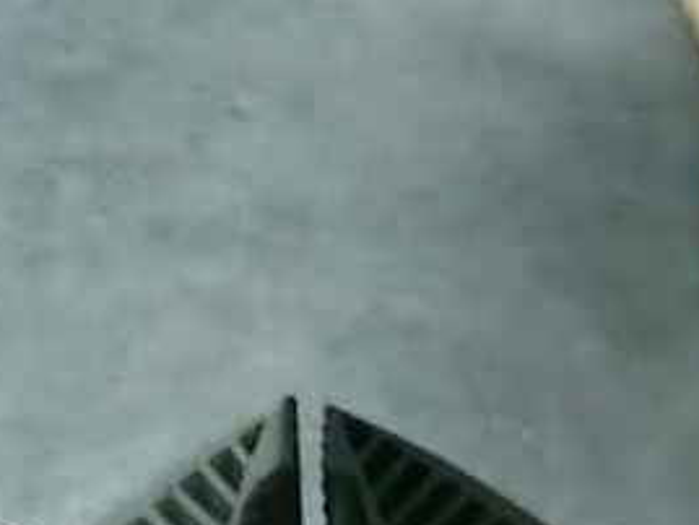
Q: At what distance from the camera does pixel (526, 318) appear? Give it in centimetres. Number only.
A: 20.0
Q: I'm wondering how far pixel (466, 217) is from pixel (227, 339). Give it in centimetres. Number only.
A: 4.6
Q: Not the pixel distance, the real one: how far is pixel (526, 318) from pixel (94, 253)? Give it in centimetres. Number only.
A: 7.5
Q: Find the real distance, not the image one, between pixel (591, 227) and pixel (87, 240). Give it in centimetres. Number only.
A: 8.7
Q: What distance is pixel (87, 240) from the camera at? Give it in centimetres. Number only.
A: 20.4
